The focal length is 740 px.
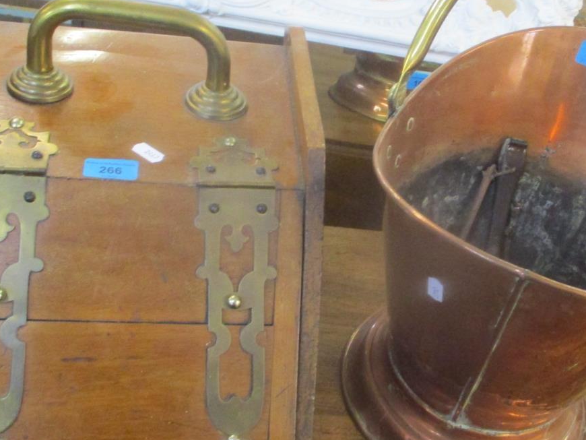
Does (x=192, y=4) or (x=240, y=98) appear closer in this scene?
(x=240, y=98)

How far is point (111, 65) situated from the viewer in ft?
2.37

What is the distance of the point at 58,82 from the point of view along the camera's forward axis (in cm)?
66

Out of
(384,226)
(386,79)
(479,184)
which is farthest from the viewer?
(386,79)

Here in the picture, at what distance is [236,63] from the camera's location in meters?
0.77

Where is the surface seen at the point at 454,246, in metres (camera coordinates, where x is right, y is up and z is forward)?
(0.12, -0.02, 0.54)

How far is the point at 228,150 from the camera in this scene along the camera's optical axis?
2.11 feet

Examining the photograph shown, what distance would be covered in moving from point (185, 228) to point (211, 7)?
13.4 inches

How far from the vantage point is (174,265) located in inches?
24.0

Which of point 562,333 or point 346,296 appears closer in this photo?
point 562,333

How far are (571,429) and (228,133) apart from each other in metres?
0.47

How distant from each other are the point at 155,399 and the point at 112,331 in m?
0.07

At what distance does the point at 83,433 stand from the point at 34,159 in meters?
0.22

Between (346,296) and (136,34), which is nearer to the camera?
(136,34)

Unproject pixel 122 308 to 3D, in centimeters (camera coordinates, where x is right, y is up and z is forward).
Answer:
(-14, -7, 60)

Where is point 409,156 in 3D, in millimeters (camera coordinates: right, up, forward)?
(111, 60, 700)

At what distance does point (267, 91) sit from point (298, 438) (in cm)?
33

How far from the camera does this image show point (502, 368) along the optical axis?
60 centimetres

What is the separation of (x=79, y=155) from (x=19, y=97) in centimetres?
9

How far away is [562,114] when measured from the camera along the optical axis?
759 mm

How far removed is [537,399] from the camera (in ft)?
2.08

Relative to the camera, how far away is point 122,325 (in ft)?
1.96

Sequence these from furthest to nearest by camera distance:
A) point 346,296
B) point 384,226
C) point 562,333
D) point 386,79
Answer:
point 386,79 → point 346,296 → point 384,226 → point 562,333
